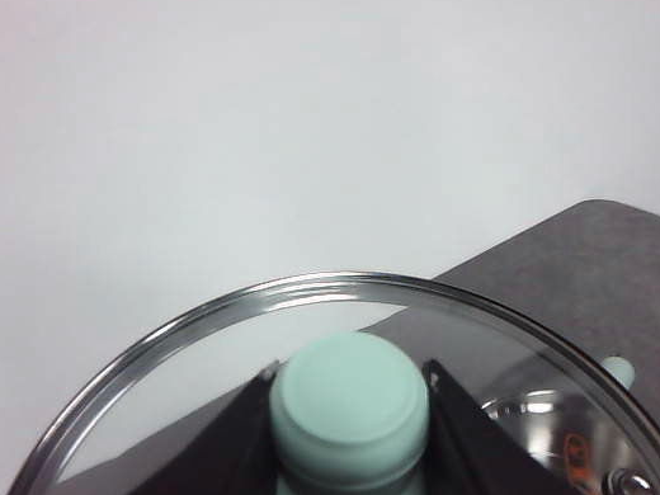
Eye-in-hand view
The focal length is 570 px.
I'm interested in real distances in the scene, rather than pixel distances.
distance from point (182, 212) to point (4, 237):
17.2 cm
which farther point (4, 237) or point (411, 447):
Point (4, 237)
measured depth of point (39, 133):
54.1 cm
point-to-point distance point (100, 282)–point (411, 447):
58.8 cm
